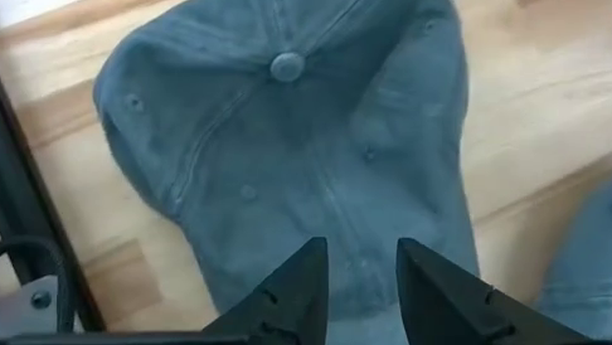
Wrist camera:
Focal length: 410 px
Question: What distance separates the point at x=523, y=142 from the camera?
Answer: 0.251m

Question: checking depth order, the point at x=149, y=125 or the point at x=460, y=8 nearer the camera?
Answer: the point at x=149, y=125

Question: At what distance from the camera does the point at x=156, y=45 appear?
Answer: 0.179m

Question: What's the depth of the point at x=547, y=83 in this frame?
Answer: 0.255m

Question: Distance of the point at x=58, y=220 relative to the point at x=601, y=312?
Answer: 0.290m

